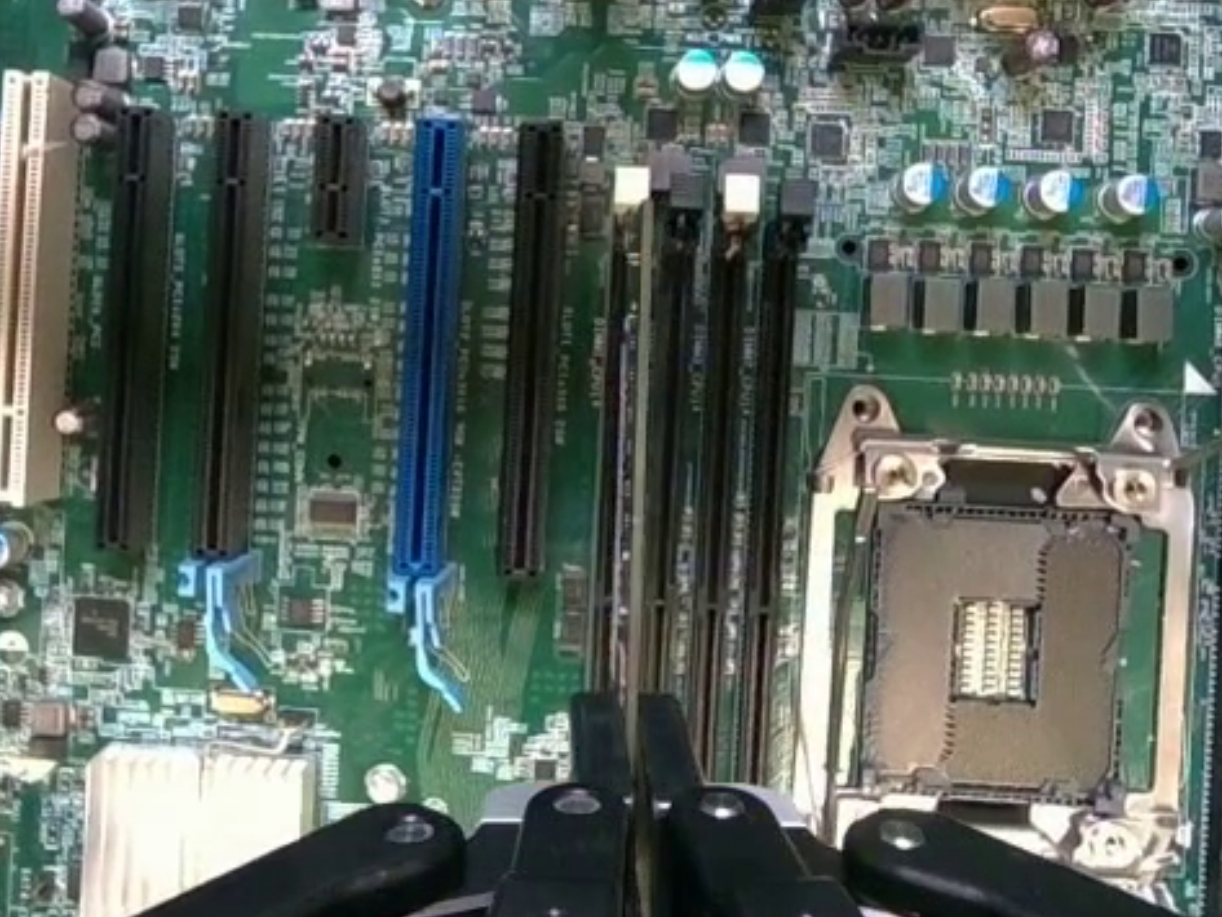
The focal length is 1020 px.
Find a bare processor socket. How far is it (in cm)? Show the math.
Pixel: (1001, 610)
Edges: (801, 628), (1188, 650)
Span in the image = sqrt((1188 - 801)^2 + (650 - 628)^2) = 388 px
True span: about 7.8 cm
Depth = focal length * true span / span in the image = 1020 * 7.8 / 388 = 20.5 cm
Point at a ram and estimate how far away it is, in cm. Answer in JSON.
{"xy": [626, 461], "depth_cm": 20.6}
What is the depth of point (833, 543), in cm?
20.5
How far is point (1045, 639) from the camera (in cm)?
20.3
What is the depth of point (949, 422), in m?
0.205
